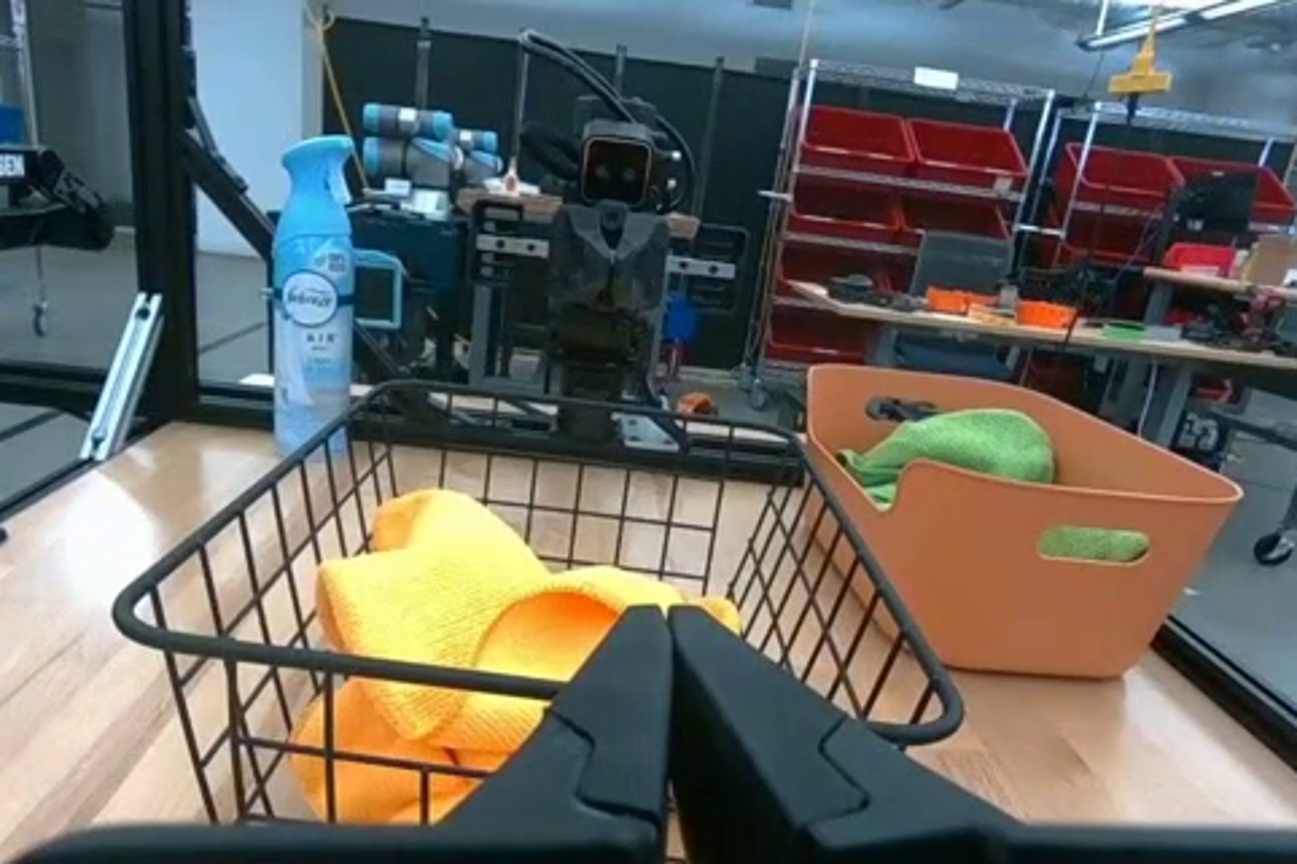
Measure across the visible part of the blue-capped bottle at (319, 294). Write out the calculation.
True span ~ 5.6 cm
Edges: (275, 294), (353, 294)
Span in the image = 353 - 275 = 78 px
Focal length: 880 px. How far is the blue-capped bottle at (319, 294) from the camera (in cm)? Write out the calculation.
Depth = focal length * true span / span in the image = 880 * 5.6 / 78 = 63.2 cm
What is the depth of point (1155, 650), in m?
0.526
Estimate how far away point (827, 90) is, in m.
3.768
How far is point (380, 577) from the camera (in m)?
0.299
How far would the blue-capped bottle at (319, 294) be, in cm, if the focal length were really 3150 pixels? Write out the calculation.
Depth = focal length * true span / span in the image = 3150 * 5.6 / 78 = 226.2 cm
